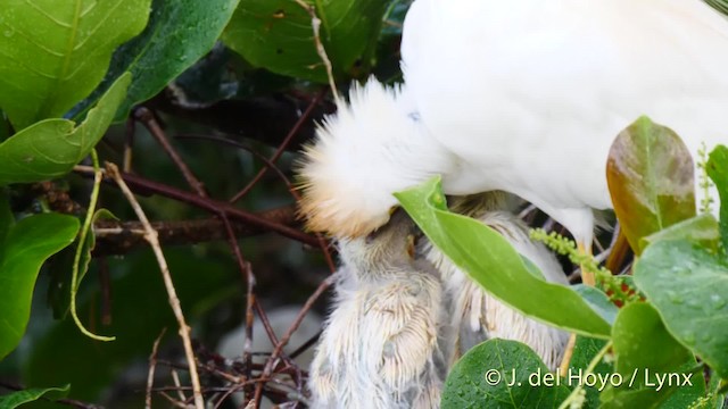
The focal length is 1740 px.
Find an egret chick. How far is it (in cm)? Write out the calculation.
Position in the image: (484, 306)
Opposite edges: (472, 197), (549, 367)
Apparent size = √((549 − 472)² + (367 − 197)²) = 187 px
True size ≈ 10.9 cm
Depth = focal length × true size / apparent size = 1740 × 10.9 / 187 = 101.4 cm
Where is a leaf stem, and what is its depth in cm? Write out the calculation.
Position in the image: (82, 247)
Opposite edges: (82, 333), (93, 149)
Apparent size = √((93 − 82)² + (333 − 149)²) = 184 px
True size ≈ 10.8 cm
Depth = focal length × true size / apparent size = 1740 × 10.8 / 184 = 102.1 cm
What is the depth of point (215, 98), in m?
1.259
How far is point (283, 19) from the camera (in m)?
1.104
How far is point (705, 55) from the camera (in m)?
0.944
